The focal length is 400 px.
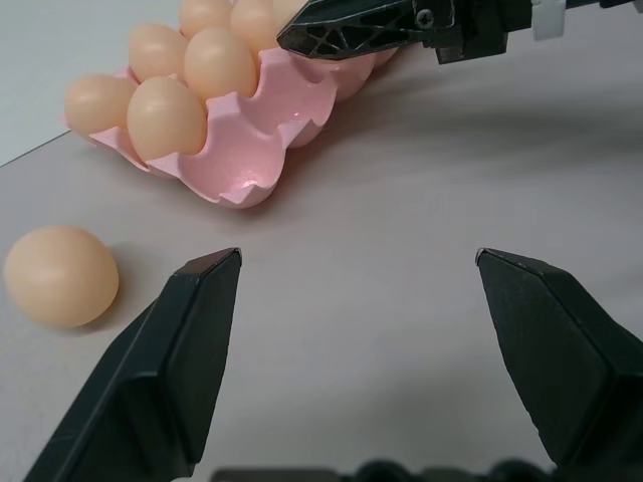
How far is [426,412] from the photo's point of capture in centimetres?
13.4

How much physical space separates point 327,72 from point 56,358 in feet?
0.62

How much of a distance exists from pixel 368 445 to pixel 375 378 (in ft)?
0.08

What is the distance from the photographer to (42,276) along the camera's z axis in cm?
15.3

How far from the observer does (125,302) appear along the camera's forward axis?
0.582 feet

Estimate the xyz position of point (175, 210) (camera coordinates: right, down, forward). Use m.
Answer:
(-0.077, -0.017, 0.210)

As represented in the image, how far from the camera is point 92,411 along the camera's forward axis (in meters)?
0.06

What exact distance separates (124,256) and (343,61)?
15.3cm

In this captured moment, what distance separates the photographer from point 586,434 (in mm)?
65

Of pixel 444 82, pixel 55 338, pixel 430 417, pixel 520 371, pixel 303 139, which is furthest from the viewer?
pixel 444 82

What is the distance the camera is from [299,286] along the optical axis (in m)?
0.17

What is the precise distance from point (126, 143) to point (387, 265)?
150 mm

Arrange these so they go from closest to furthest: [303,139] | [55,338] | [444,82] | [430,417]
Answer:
[430,417] < [55,338] < [303,139] < [444,82]

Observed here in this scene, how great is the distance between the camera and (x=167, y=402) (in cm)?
6.1

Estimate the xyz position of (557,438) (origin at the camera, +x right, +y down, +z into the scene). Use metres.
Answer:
(0.044, 0.036, 0.072)

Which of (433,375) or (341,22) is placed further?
(341,22)

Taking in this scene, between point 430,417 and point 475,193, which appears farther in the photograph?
point 475,193

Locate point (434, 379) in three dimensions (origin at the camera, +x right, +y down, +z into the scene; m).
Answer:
(0.041, 0.049, 0.141)

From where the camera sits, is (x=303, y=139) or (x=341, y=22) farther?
(x=303, y=139)

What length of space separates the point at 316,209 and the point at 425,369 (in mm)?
94

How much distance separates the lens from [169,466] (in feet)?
0.22

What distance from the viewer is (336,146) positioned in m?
0.23

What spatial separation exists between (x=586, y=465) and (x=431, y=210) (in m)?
0.14
